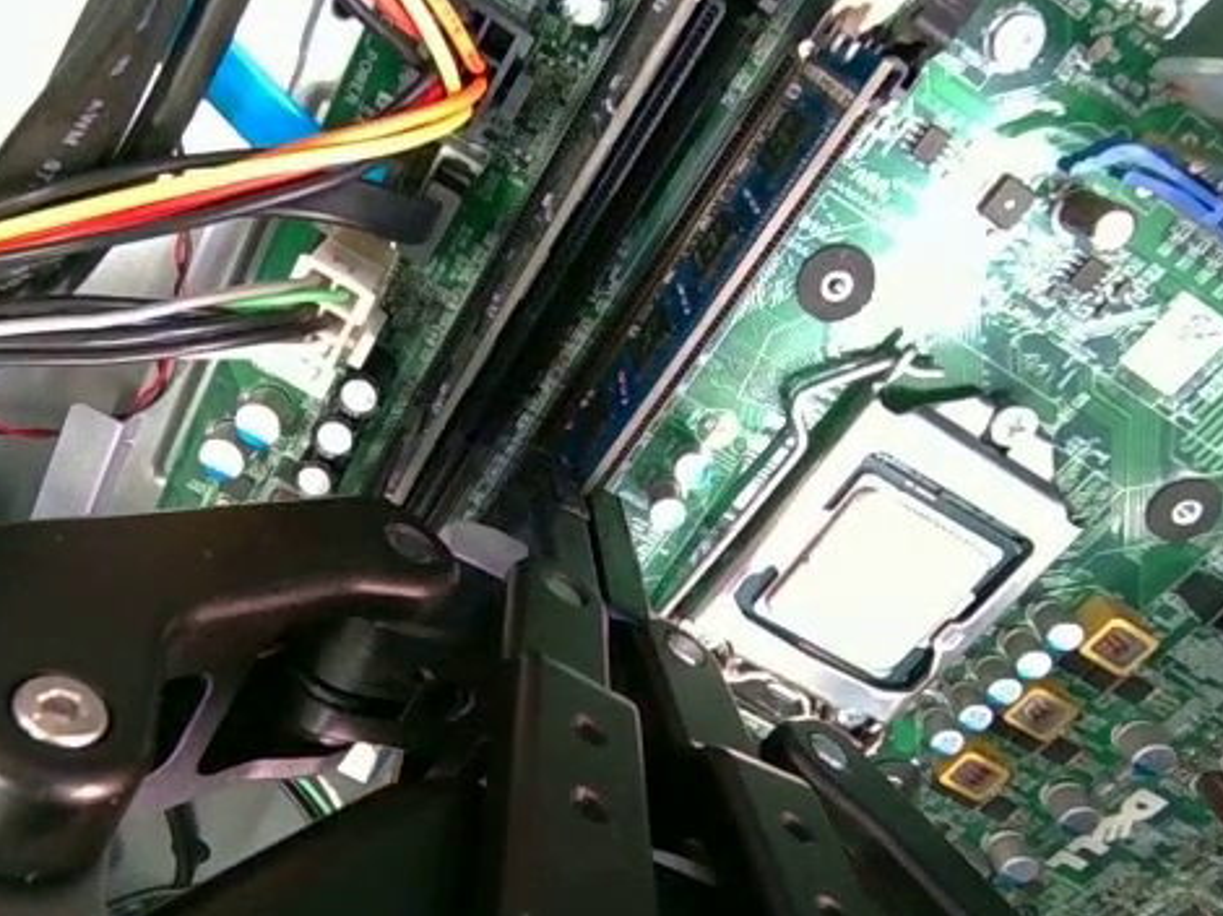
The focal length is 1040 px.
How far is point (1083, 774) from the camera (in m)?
0.207
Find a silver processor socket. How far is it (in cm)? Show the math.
Location: (906, 524)
Opposite edges: (803, 689), (976, 398)
Span in the image = √((976 - 803)² + (689 - 398)²) = 339 px
True span ≈ 6.0 cm
Distance = focal length × true span / span in the image = 1040 × 6.0 / 339 = 18.4 cm
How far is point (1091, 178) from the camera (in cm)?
14.8
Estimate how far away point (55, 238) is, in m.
0.113
